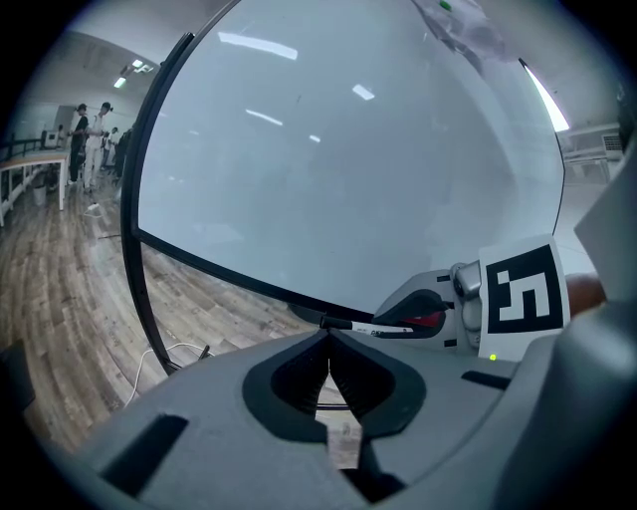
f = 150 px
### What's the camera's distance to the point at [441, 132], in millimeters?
roughly 135 millimeters

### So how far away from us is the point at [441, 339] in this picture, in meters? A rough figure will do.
roughly 0.11 meters

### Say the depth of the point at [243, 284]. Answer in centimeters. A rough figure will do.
roughly 19 centimeters

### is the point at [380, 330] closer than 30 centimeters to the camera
yes

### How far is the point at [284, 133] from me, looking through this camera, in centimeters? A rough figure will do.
roughly 13 centimeters

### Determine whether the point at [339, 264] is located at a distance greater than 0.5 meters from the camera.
no

